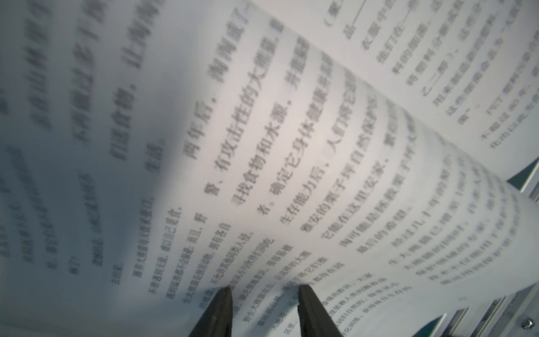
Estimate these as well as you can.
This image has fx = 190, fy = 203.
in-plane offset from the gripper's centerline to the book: 2 mm to the left / 69 mm up.
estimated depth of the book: 57 mm.
